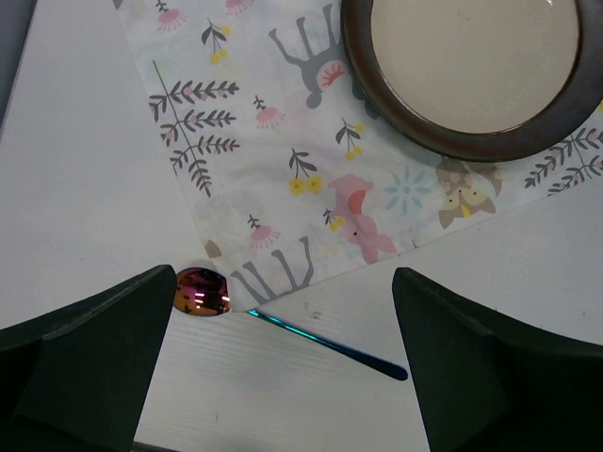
The side of the gripper that the cloth at [306, 192] is on is the right.
Laterally, the plate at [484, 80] lies away from the gripper tips by 16 cm to the right.
Depth-wise, along the approach, the iridescent spoon lies in front of the fingers by 6 cm.
The distance between the lens and the plate is 31 cm.
Only counting the approach direction, the cloth at [306, 192] is forward of the fingertip plane by 14 cm.
